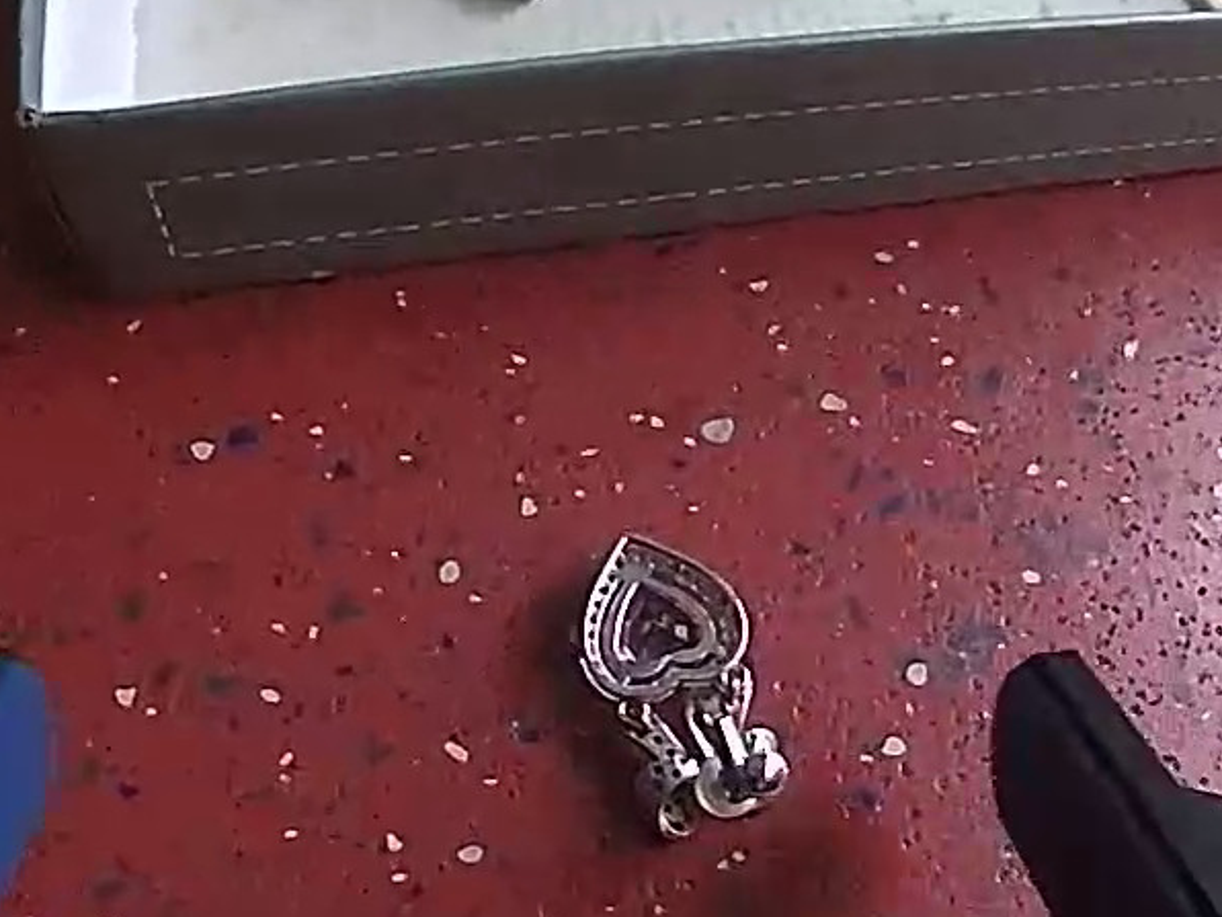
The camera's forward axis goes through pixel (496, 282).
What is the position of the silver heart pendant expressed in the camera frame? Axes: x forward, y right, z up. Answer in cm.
13.3, 1.7, -4.2
